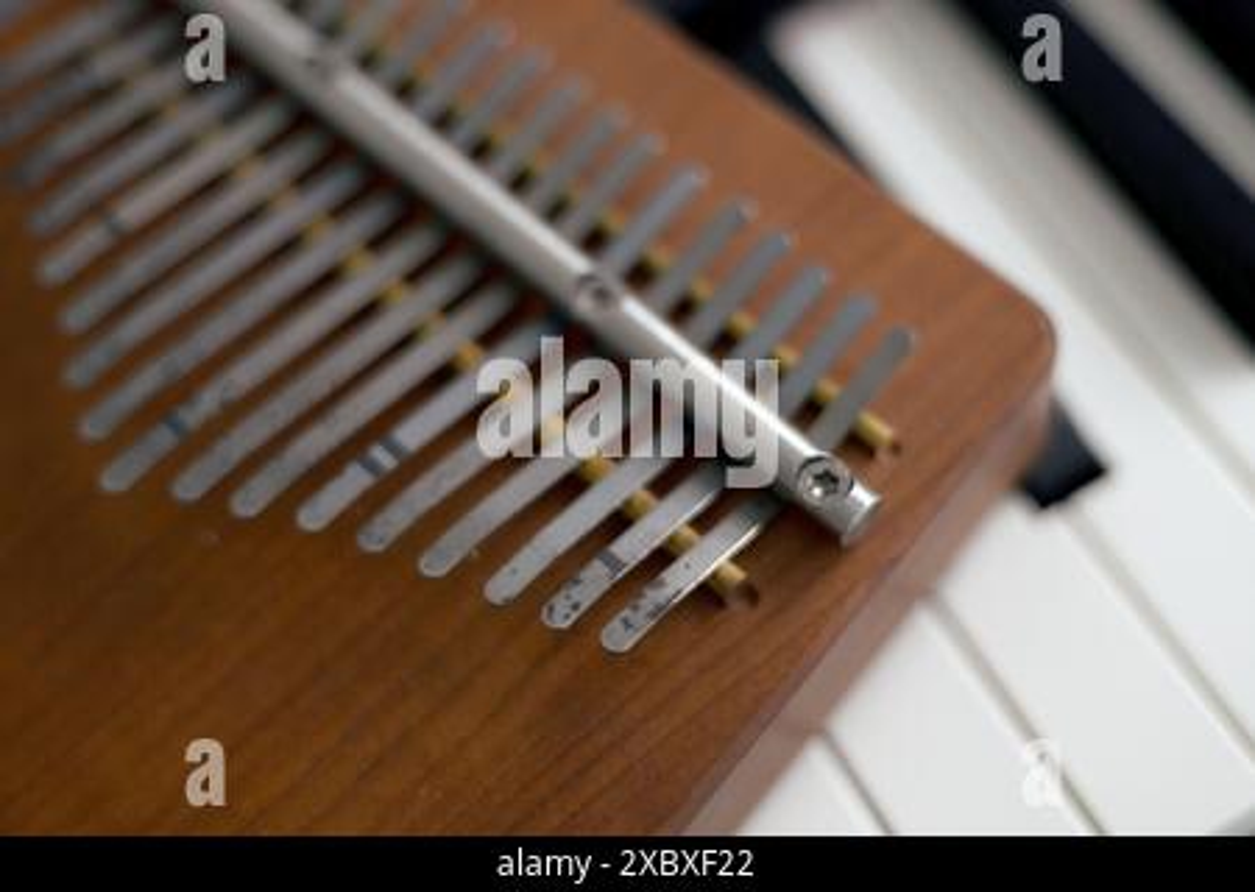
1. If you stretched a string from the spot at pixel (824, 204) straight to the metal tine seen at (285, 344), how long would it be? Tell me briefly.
I'd say 2.4 in.
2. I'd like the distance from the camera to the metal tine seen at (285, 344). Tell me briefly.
Somewhere near 9.2 in.
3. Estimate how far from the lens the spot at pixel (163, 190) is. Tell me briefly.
Roughly 9.6 in from the viewpoint.
